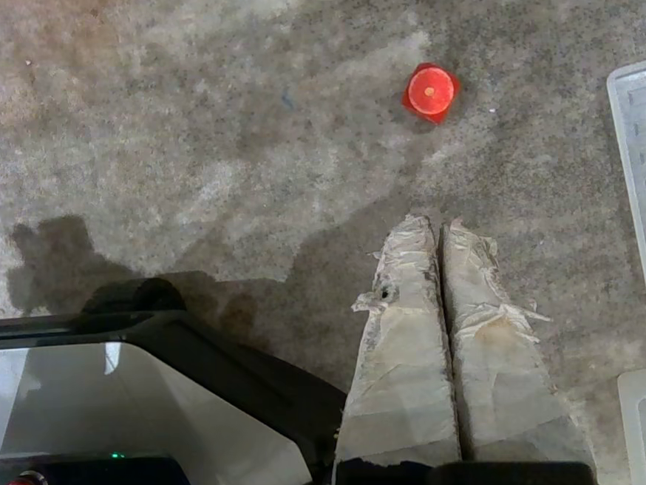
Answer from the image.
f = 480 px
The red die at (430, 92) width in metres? The red die at (430, 92): about 0.049m.
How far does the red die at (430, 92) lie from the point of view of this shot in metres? Looks like 0.485m.
